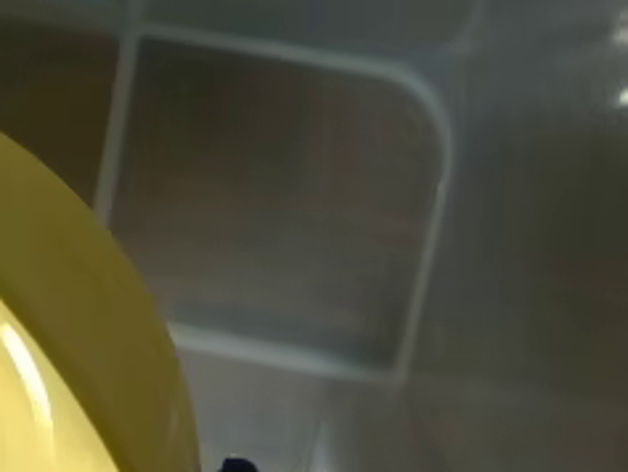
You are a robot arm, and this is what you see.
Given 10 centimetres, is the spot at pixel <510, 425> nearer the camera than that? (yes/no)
No.
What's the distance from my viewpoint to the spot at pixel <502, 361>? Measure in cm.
20.9 centimetres from the camera.
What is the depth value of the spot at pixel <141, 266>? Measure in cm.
19.8 centimetres, roughly.
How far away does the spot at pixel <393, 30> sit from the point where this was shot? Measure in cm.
19.4 centimetres.
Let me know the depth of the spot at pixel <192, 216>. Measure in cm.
I'd say 19.7 centimetres.
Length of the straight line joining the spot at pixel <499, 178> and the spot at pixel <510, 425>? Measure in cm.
Around 5.8 centimetres, point to point.
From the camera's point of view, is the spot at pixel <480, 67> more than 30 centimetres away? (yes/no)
No.
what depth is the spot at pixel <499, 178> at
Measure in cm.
Roughly 20.1 centimetres.
